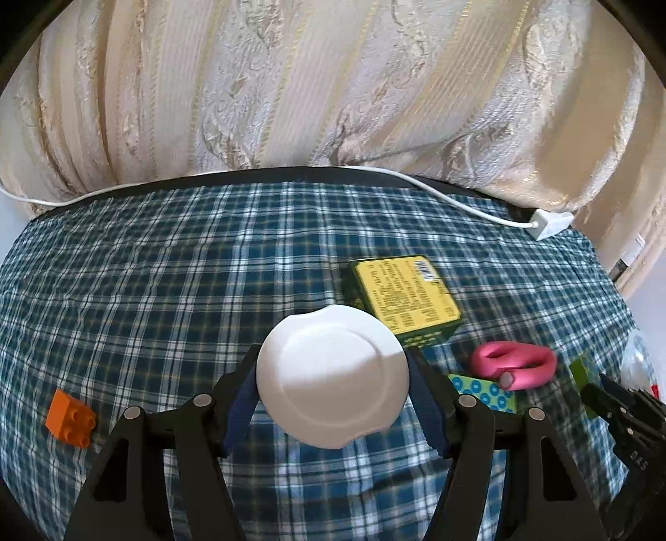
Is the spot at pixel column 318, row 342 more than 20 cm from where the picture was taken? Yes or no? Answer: no
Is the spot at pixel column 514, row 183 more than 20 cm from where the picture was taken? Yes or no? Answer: yes
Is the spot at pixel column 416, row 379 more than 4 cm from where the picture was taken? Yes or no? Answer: yes
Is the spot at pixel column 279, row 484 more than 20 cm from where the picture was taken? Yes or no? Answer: no
